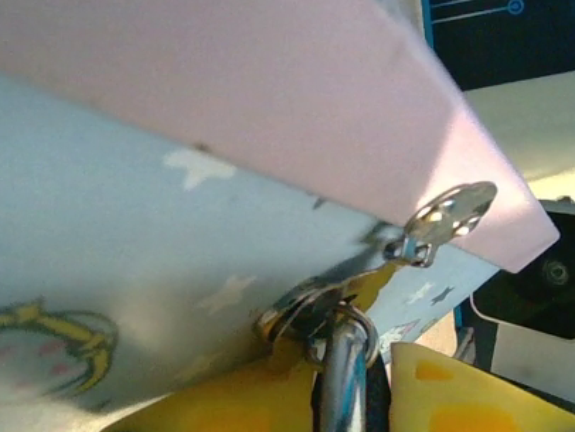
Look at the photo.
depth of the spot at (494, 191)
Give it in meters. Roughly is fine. about 0.08 m
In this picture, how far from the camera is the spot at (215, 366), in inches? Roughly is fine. about 3 in
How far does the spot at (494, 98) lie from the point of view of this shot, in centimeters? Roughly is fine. about 43 cm
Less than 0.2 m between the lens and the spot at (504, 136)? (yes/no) no
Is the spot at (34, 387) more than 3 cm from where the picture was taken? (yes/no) yes
